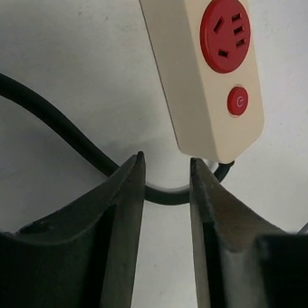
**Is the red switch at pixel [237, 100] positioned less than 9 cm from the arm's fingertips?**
yes

